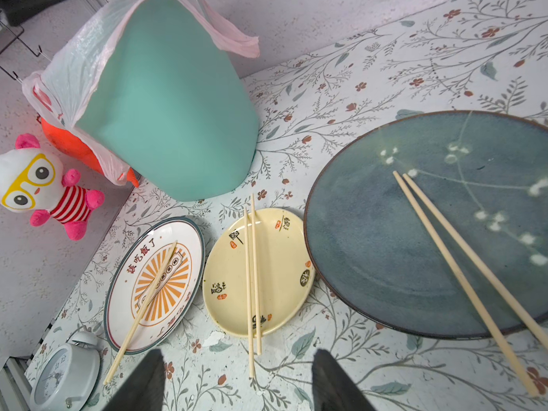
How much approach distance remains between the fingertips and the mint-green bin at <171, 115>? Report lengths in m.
Roughly 0.277 metres.
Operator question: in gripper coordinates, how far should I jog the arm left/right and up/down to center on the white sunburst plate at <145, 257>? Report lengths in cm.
You'd move 16.6 centimetres left and 18.0 centimetres down.
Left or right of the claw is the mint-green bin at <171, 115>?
Looks like left.
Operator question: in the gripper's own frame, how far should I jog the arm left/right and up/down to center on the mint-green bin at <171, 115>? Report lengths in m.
Move 0.084 metres left and 0.047 metres up.
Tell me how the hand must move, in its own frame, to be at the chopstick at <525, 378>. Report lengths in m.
Move the gripper 0.166 metres right, 0.060 metres down and 0.036 metres forward.
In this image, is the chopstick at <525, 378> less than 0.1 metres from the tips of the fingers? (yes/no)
no
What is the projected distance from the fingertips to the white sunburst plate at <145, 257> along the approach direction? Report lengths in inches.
12.6 inches in the pointing direction.
